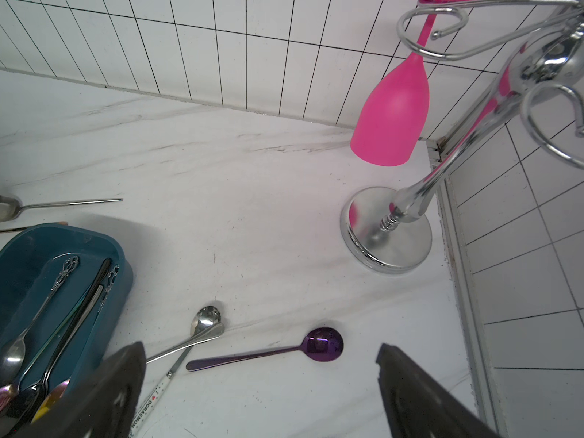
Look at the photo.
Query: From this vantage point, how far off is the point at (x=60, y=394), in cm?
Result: 25.4 centimetres
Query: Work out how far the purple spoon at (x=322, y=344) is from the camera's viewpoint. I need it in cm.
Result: 33.0 centimetres
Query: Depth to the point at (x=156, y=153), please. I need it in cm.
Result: 45.5 centimetres
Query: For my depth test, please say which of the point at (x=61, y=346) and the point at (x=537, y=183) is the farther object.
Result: the point at (x=537, y=183)
